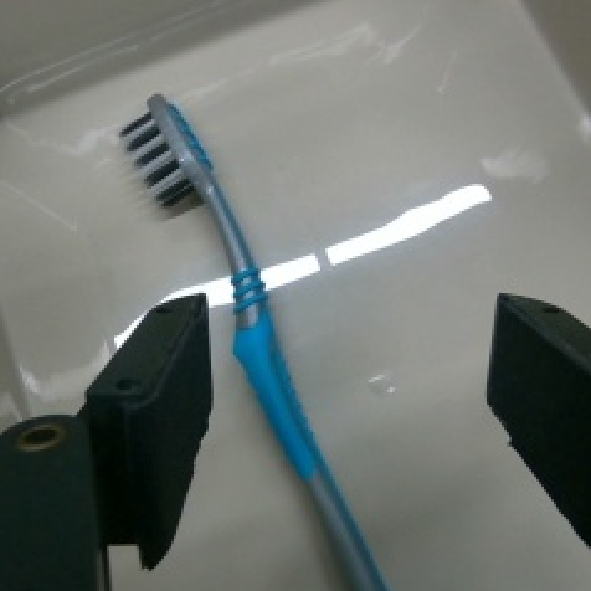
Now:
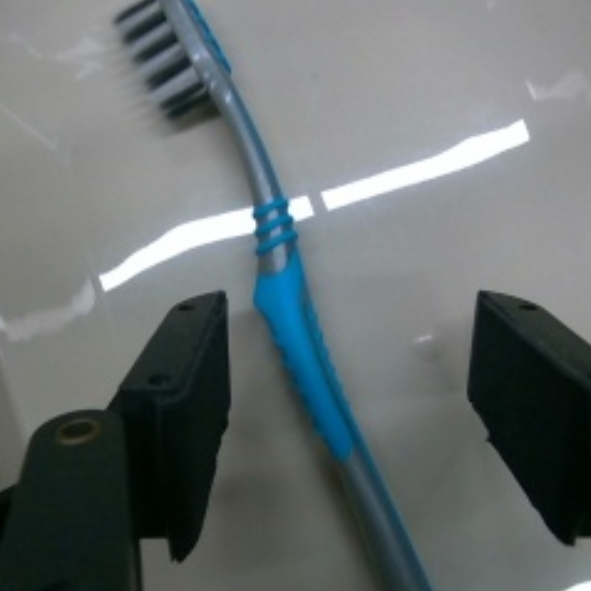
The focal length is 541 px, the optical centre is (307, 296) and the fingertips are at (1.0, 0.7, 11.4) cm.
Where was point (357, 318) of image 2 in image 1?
[320, 363]
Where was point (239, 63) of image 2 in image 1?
[220, 161]
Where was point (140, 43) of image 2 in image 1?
[139, 150]
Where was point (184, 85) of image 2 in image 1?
[175, 181]
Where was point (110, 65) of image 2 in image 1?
[117, 167]
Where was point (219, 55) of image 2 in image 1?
[202, 157]
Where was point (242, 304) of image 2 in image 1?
[224, 356]
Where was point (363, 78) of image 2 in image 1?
[322, 166]
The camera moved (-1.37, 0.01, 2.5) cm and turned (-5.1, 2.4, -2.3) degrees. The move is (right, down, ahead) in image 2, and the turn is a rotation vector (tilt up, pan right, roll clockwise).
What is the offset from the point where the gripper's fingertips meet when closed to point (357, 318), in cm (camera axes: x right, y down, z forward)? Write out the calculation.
Match in image 1: (320, 363)
Lens distortion: small
With the camera's turn undone = (320, 363) rotated by (5.1, -2.4, 2.3) degrees = (296, 315)
Shift in x = 296 − 357 = -61 px
Pixels from centre = 296 − 307 = -11 px
Depth = (focal length × move right − pixels from centre × move ahead) ÷ shift = (541 × (-1.37) − (-11) × 2.5) ÷ (-61) = (-741.17 − (-27.5)) ÷ (-61) = -713.67 ÷ (-61) = 11.7 cm
Right of the camera = (x − centre x) × depth ÷ focal length = (357 − 307) × 11.7 ÷ 541 = 1.1 cm
Down from the camera = (y − centre y) × depth ÷ focal length = (318 − 296) × 11.7 ÷ 541 = 0.5 cm
From the fingertips = (right, down, depth) − fingertips = (1.1, 0.5, 11.7) − (1.0, 0.7, 11.4) = (0.1, -0.2, 0.3) cm
Between the fingers? yes
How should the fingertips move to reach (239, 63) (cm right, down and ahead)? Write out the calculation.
Match in image 1: (220, 161)
Lens distortion: small
With the camera's turn undone = (220, 161) rotated by (5.1, -2.4, 2.3) degrees = (201, 103)
Shift in y = 103 − 63 = 40 px
Pixels from centre = 103 − 296 = -193 px
Depth = (focal length × move down − pixels from centre × move ahead) ÷ shift = (541 × 0.01 − (-193) × 2.5) ÷ 40 = (5.41 − (-482.5)) ÷ 40 = 487.91 ÷ 40 = 12.2 cm
Right of the camera = (x − centre x) × depth ÷ focal length = (239 − 307) × 12.2 ÷ 541 = -1.5 cm
Down from the camera = (y − centre y) × depth ÷ focal length = (63 − 296) × 12.2 ÷ 541 = -5.3 cm
From the fingertips = (right, down, depth) − fingertips = (-1.5, -5.3, 12.2) − (1.0, 0.7, 11.4) = (-2.5, -6.0, 0.8) cm
Between the fingers? no
